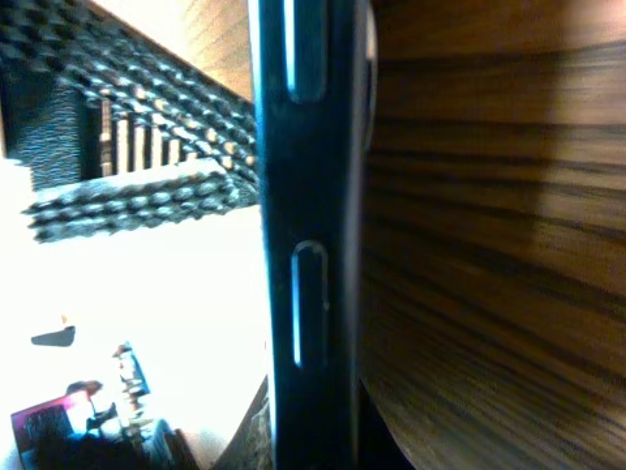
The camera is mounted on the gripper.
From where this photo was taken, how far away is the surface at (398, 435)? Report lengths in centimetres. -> 10.8 cm
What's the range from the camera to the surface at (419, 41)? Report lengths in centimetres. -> 7.5 cm
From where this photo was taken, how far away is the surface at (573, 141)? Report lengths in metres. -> 0.056 m
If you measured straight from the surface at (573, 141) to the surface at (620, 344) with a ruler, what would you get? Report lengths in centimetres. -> 2.9 cm
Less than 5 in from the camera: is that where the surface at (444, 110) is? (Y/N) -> Y
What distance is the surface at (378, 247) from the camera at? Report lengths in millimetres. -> 98 mm
